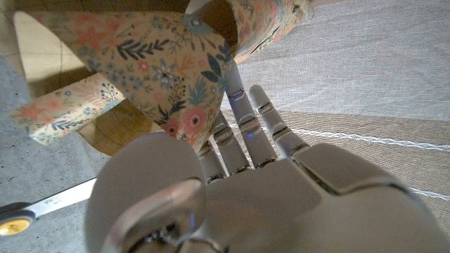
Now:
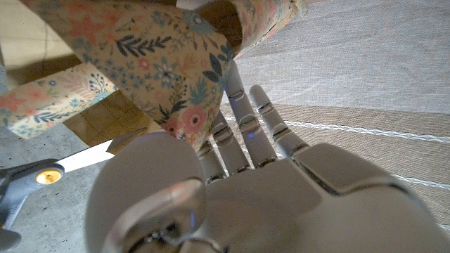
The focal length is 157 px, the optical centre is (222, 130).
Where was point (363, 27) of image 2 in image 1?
[373, 30]
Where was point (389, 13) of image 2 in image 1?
[401, 15]
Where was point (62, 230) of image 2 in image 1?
[56, 242]
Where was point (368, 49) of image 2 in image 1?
[379, 53]
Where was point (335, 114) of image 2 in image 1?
[343, 122]
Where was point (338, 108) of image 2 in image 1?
[347, 115]
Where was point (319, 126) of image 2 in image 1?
[326, 135]
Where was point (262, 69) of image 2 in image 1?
[265, 75]
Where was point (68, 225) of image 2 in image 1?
[62, 237]
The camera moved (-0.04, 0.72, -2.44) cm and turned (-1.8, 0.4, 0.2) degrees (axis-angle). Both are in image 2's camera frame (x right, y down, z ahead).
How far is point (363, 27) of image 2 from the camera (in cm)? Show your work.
Match in image 1: (373, 30)
Lens distortion: small, but non-square pixels can throw off triangulation
Estimated depth ≈ 35.1 cm
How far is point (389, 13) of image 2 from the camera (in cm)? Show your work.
Match in image 1: (401, 15)
Lens distortion: small, but non-square pixels can throw off triangulation
Estimated depth ≈ 32.9 cm
